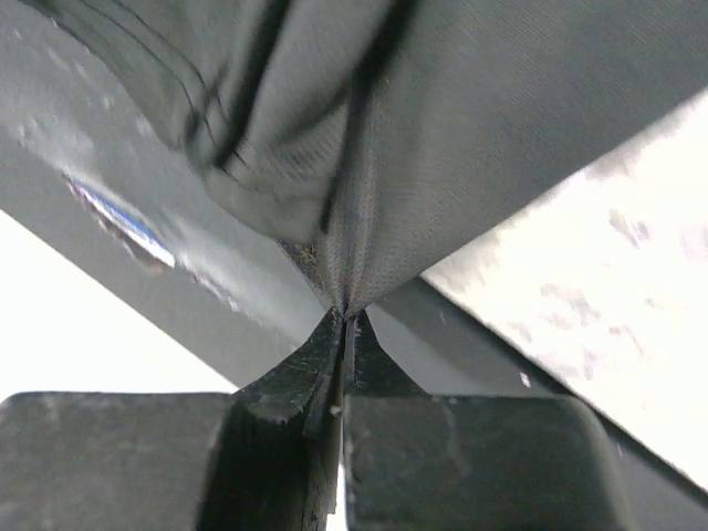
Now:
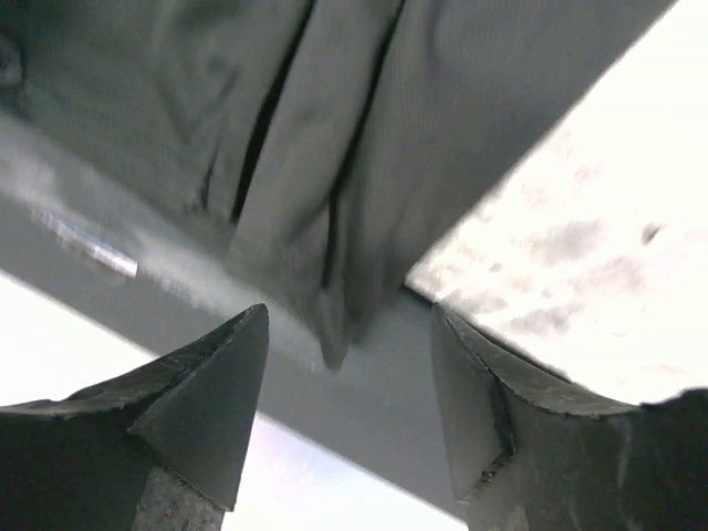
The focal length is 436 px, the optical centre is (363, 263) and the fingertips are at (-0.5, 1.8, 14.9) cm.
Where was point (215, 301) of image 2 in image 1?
[256, 309]
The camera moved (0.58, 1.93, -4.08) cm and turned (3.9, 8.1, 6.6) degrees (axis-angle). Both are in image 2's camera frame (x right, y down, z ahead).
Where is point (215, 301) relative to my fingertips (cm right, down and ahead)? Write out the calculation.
In image 1: (256, 309)
Lens distortion: small
Without the rotation = (256, 309) rotated by (-3.9, -8.1, -6.6) degrees = (195, 359)
Disparity in y = 359 - 301 = 58 px
Pixels from centre = 359 - 263 = 96 px
Depth = (focal length * move down - pixels from centre * move ahead) / disparity = (436 * 1.93 - 96 * (-4.08)) / 58 = (841.48 - (-391.68)) / 58 = 1233.16 / 58 = 21.3 cm
Right of the camera = (x - centre x) * depth / focal length = (215 - 363) * 21.3 / 436 = -7.2 cm
Down from the camera = (y - centre y) * depth / focal length = (301 - 263) * 21.3 / 436 = 1.9 cm
Offset = (right, down, depth) - fingertips = (-7.2, 1.9, 21.3) - (-0.5, 1.8, 14.9) = (-6.7, 0.1, 6.4) cm
Between the fingers? no
